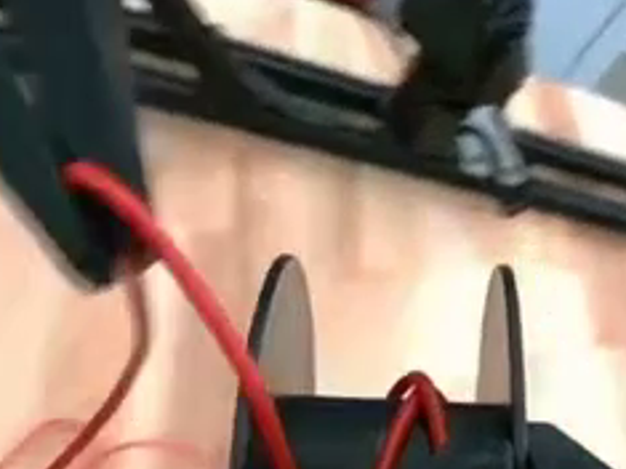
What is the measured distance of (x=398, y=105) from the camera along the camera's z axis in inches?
24.68

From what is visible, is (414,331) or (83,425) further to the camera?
(414,331)

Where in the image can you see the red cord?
(233, 339)

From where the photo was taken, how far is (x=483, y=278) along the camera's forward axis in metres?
0.594

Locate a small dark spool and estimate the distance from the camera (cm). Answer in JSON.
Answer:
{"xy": [344, 446], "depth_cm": 9.7}

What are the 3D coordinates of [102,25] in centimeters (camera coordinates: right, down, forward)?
(-2.5, -2.5, 11.0)

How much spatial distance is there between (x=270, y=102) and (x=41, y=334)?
22.5 centimetres

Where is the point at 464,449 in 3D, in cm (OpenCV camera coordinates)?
(1.6, 2.3, 9.0)

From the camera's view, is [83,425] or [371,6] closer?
[83,425]

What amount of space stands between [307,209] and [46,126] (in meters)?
0.477

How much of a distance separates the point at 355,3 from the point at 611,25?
567 mm

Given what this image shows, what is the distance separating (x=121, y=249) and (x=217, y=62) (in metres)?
0.473

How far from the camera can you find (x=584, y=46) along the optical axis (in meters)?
1.801

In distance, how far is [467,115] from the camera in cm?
61.0

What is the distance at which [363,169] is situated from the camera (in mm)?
627

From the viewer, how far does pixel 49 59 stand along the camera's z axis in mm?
105

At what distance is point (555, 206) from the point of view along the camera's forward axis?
66.1 centimetres

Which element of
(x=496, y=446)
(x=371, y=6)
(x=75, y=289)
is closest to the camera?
(x=496, y=446)

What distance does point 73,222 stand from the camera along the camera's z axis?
106mm
